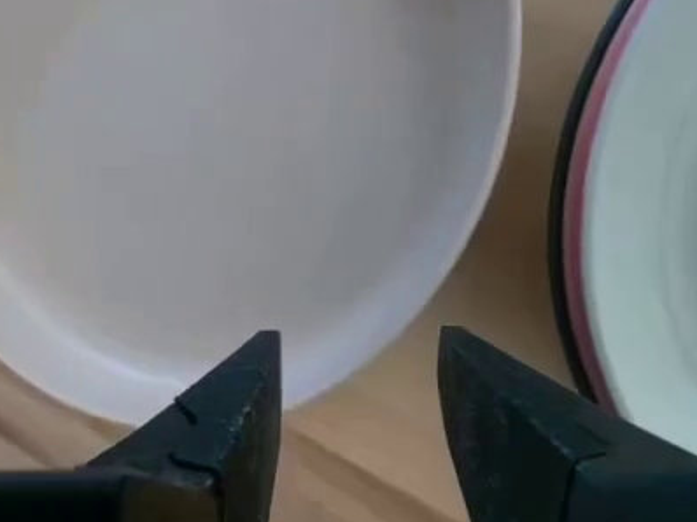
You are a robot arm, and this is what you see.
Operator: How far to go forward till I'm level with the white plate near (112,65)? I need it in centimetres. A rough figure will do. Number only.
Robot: 9
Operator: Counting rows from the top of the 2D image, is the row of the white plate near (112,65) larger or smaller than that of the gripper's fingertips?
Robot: smaller
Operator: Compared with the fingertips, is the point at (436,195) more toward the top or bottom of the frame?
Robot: top
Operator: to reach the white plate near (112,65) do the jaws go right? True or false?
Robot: false
